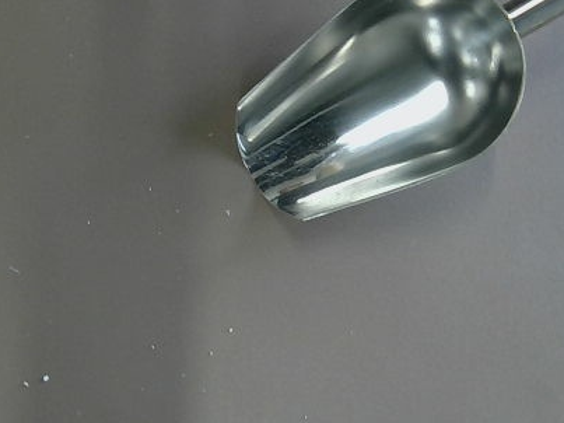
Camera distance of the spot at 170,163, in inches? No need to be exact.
I'd say 14 in.

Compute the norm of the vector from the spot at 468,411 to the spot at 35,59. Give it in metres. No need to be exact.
Somewhere around 0.30 m.

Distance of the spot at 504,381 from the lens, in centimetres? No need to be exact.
It's roughly 35 cm from the lens.

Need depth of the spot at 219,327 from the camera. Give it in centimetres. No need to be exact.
Around 35 cm.

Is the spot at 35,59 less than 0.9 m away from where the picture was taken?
yes

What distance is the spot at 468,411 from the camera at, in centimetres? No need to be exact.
Approximately 35 cm.

